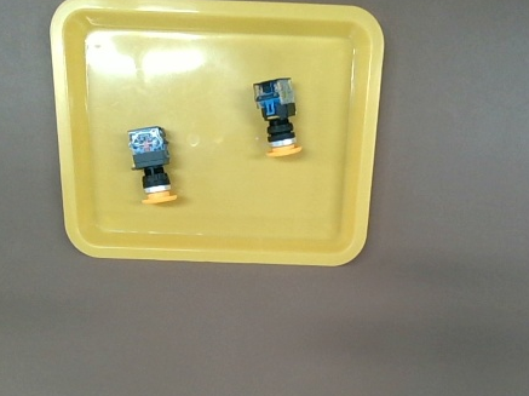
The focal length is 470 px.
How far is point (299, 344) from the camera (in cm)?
57.5
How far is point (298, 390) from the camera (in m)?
0.59
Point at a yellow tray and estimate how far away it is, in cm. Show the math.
Position in the image: (173, 64)
Endpoints: (58, 125), (374, 136)
Apparent size = sqrt((374 - 58)**2 + (136 - 125)**2) = 316 px
Physical size ~ 33.2 cm
Distance from the camera = focal length * physical size / apparent size = 470 * 33.2 / 316 = 49.4 cm
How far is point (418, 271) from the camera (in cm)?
55.1
